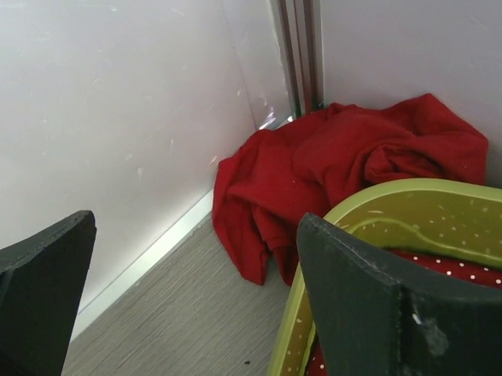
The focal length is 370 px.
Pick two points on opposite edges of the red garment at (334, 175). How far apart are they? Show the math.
True size ≈ 24.8 cm
Edge pixels: (218, 236), (454, 113)
Apparent size = √((454 − 218)² + (236 − 113)²) = 266 px
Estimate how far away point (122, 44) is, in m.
0.255
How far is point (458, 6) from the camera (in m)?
0.223
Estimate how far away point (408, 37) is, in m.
0.271
